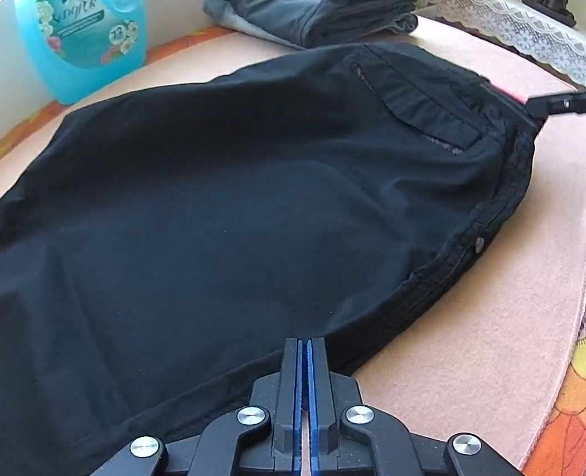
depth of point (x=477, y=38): 533 mm
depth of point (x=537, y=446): 121 mm
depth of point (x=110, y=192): 222 mm
